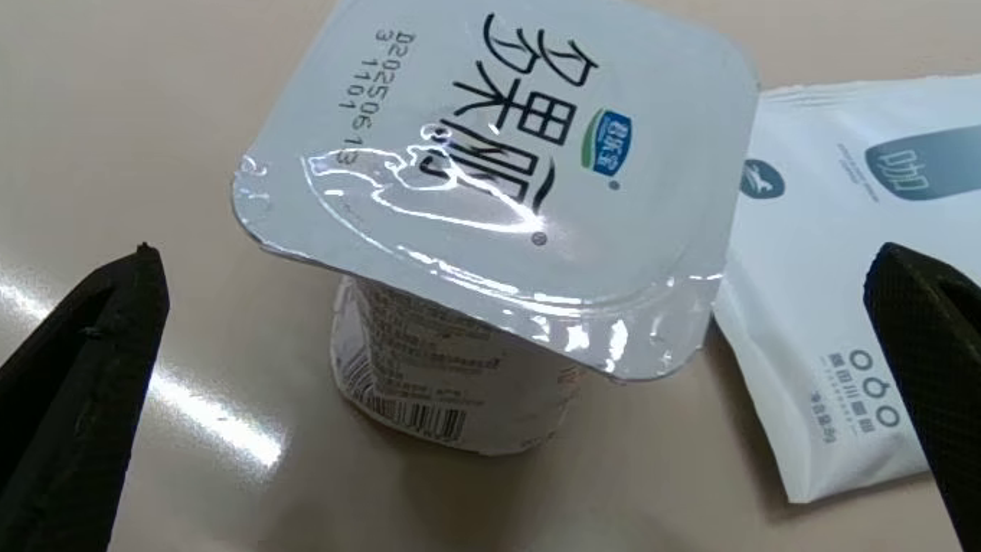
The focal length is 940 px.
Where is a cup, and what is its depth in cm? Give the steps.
Position in the image: (499, 149)
Edge pixels: (263, 123), (717, 291)
Size in the image = sqrt((717 - 263)^2 + (291 - 123)^2) = 484 px
Physical size ≈ 6.2 cm
Depth = focal length * physical size / size in the image = 940 * 6.2 / 484 = 12.0 cm
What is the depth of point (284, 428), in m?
0.165
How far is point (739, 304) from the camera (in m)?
0.183
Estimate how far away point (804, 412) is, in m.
0.173
